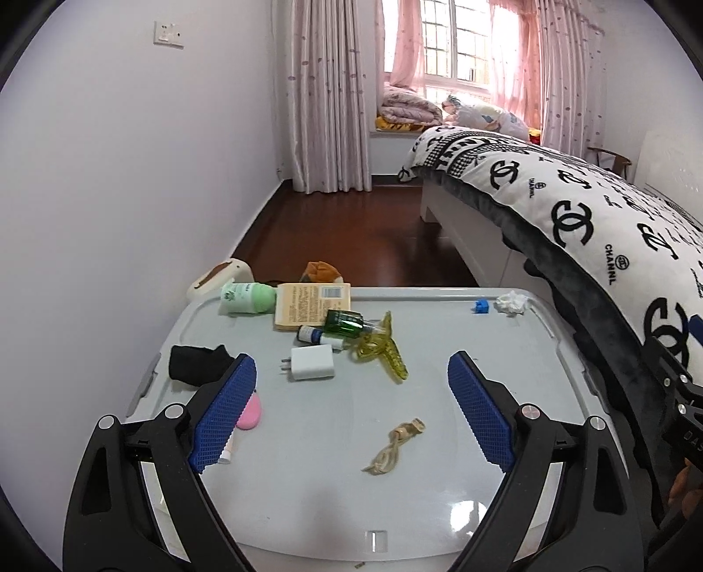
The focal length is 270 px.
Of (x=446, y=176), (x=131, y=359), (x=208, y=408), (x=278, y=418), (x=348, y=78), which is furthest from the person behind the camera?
(x=348, y=78)

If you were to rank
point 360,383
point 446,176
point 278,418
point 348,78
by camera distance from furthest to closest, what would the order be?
point 348,78 → point 446,176 → point 360,383 → point 278,418

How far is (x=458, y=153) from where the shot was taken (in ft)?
2.58

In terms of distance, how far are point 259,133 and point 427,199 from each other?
1.06m

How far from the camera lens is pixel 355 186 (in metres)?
1.94

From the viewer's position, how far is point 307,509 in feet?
0.63

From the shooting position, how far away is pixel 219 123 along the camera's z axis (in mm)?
853

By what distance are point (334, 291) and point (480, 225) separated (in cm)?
65.3

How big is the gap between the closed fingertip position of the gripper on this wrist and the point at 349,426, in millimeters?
185

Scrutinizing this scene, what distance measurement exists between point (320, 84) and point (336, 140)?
427 millimetres

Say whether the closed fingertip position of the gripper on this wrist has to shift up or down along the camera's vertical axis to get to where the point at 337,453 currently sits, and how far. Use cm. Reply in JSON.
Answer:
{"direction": "down", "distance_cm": 14.1}

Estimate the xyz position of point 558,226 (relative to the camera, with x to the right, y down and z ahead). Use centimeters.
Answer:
(37.4, -10.8, 38.1)

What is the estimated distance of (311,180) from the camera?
6.174ft

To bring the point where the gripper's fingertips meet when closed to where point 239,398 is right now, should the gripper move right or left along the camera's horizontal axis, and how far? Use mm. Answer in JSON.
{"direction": "left", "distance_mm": 43}

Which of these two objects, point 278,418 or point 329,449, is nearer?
point 329,449

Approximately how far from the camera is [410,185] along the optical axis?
81.71 inches

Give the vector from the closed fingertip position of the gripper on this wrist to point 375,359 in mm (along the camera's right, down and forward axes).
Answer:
(29, 61, 213)

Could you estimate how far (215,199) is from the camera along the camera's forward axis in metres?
0.93

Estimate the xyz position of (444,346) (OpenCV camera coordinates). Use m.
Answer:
(0.126, 0.083, 0.355)

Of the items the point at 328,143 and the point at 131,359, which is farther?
the point at 328,143

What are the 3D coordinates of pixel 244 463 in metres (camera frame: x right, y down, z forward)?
(-0.117, 0.190, 0.227)

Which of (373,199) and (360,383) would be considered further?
(373,199)

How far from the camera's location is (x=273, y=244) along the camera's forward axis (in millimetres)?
1422

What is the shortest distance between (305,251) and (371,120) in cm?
114.3

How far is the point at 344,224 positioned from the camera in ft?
5.17

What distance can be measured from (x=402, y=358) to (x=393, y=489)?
0.561 ft

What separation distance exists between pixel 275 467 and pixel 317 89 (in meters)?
1.95
